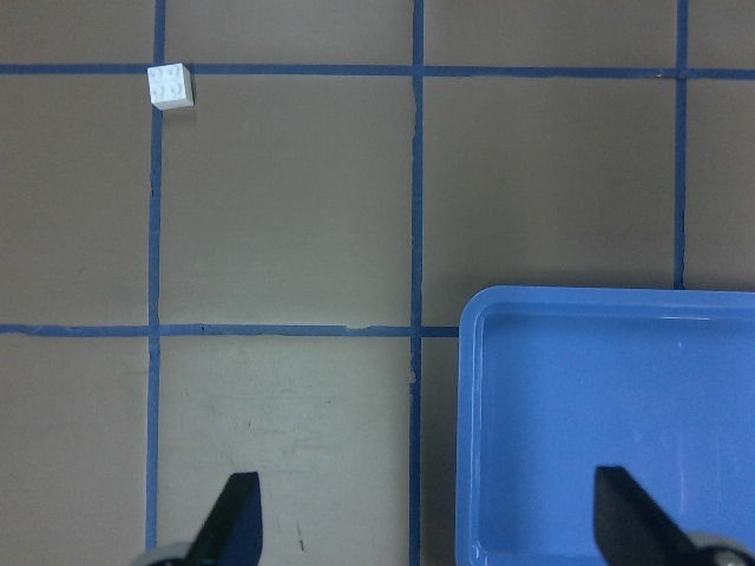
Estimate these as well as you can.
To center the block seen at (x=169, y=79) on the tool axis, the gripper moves 20.0 centimeters to the left and 20.0 centimeters up.
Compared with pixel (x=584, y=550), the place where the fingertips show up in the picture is higher.
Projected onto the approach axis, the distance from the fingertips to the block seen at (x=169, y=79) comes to 34.1 centimeters.
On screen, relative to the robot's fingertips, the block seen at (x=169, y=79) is higher.
